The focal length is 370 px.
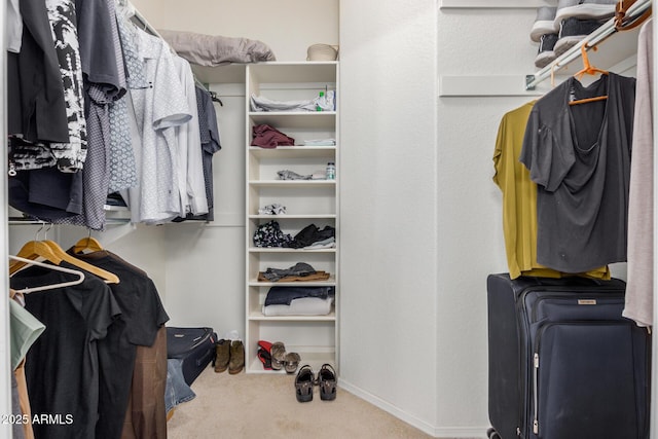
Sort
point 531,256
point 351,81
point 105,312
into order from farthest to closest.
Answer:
point 351,81
point 531,256
point 105,312

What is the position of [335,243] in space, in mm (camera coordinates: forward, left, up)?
(2301, -42, -149)

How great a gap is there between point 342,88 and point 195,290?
173cm

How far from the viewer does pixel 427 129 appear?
169 centimetres

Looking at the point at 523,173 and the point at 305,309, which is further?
the point at 305,309

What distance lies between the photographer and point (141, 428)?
1203mm

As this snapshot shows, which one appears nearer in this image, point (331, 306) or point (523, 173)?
point (523, 173)

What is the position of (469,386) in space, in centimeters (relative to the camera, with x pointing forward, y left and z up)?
(166, -64, -76)

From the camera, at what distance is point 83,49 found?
103cm

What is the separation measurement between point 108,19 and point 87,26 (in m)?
0.09

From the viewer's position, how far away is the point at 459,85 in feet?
5.32

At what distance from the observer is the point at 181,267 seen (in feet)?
8.67

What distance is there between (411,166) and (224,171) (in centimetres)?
145

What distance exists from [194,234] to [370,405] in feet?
5.37

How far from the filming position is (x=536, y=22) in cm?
154

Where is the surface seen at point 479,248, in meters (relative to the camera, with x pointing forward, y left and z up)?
(1.65, -0.68, -0.13)

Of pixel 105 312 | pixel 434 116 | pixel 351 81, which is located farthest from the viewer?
pixel 351 81

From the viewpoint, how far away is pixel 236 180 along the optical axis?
2.63 metres

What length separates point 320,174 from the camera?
2420 mm

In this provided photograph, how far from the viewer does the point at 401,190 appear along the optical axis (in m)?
1.80

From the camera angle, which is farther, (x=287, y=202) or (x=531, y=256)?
(x=287, y=202)

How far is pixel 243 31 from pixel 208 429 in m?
2.49

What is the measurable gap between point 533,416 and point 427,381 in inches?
20.1
